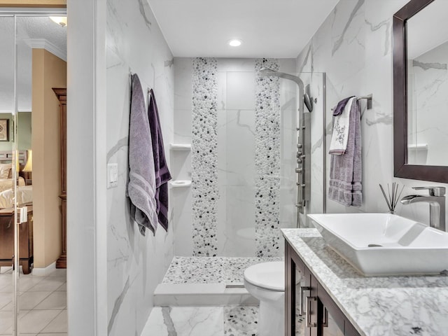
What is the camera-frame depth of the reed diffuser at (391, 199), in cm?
144.0
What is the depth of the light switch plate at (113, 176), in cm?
144.9
